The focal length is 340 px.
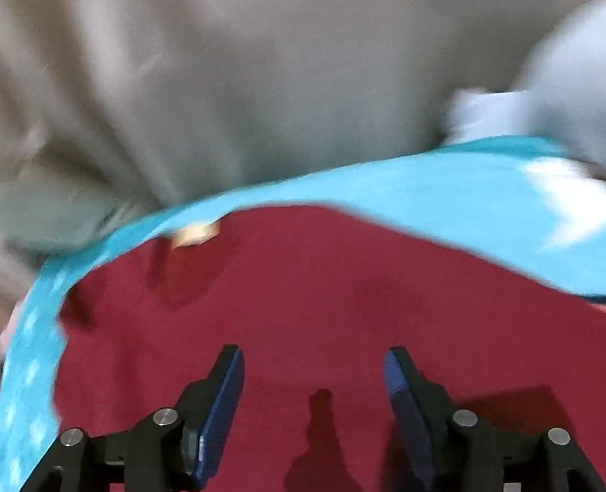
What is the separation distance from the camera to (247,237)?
0.28 m

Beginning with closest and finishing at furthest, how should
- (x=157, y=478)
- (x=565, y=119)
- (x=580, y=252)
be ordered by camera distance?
(x=157, y=478) < (x=580, y=252) < (x=565, y=119)

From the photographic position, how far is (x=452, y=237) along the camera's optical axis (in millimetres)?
212

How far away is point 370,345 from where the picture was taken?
185mm

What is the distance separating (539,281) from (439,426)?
13.7 centimetres

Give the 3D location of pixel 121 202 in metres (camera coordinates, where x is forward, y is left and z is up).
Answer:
(0.450, 0.274, 0.068)

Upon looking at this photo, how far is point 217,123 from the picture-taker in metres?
0.35

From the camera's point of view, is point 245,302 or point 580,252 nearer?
point 580,252

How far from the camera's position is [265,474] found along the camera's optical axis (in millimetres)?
164

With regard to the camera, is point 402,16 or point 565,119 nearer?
point 565,119

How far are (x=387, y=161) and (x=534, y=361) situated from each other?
0.20 metres

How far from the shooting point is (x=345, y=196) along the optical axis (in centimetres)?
27.1

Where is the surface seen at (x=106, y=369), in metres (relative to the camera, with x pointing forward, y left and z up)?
(0.266, 0.191, -0.115)

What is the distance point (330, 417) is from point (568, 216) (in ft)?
0.68

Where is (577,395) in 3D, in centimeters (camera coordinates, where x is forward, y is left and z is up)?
(11.7, -14.3, -7.6)

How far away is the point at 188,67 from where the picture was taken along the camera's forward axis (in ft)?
0.95

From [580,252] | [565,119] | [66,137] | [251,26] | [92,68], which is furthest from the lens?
[66,137]

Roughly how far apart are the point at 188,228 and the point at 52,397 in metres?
0.25

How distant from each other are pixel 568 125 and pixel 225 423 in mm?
292

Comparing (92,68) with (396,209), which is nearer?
(396,209)

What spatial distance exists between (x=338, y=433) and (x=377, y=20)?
11.83 inches

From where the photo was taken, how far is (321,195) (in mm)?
279

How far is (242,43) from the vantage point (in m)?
0.26
